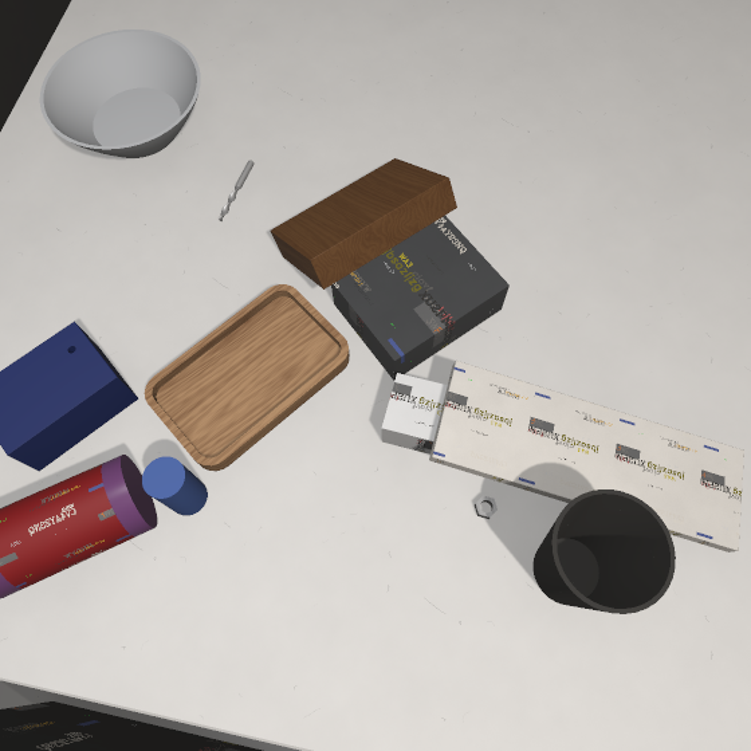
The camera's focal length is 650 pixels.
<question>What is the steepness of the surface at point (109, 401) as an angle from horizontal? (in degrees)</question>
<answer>90</answer>
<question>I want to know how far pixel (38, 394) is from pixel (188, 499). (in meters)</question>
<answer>0.153</answer>
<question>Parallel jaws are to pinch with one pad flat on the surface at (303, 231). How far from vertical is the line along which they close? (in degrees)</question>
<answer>31</answer>
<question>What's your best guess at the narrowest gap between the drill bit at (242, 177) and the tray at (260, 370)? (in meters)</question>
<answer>0.103</answer>
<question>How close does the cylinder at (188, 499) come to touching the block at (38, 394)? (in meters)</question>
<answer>0.086</answer>
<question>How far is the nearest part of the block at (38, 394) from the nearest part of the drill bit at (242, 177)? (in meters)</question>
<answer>0.170</answer>
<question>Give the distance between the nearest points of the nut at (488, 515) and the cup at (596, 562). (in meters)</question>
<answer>0.042</answer>
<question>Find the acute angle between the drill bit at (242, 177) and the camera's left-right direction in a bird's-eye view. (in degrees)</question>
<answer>70</answer>
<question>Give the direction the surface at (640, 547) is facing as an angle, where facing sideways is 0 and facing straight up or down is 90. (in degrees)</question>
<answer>6</answer>
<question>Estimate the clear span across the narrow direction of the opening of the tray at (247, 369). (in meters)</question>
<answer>0.089</answer>
